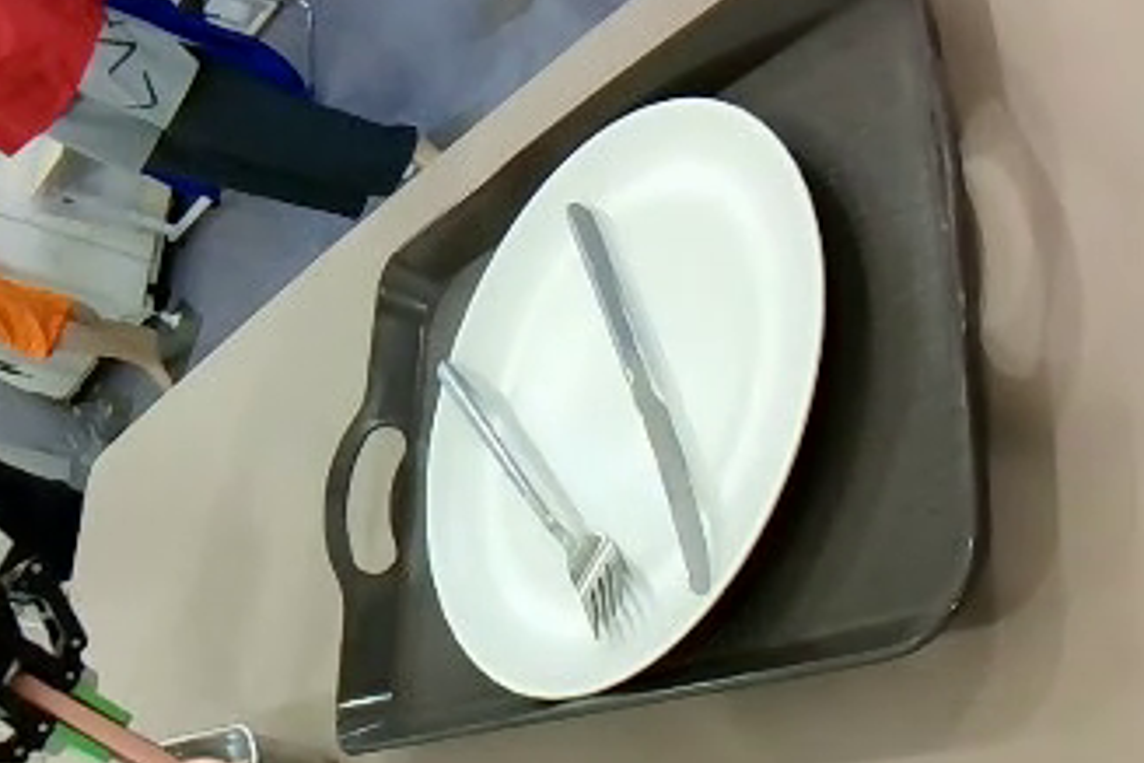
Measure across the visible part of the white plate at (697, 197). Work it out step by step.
Actual size ~ 25.6 cm
Opposite edges: (526, 694), (723, 103)
Size in pixels = sqrt((723 - 526)**2 + (694 - 103)**2) = 623 px
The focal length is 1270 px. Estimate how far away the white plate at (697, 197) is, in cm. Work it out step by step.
Depth = focal length * actual size / size in pixels = 1270 * 25.6 / 623 = 52.2 cm
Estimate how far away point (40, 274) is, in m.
4.47
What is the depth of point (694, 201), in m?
0.51
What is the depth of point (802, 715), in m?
0.42
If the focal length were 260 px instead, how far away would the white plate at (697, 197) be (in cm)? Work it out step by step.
Depth = focal length * actual size / size in pixels = 260 * 25.6 / 623 = 10.7 cm
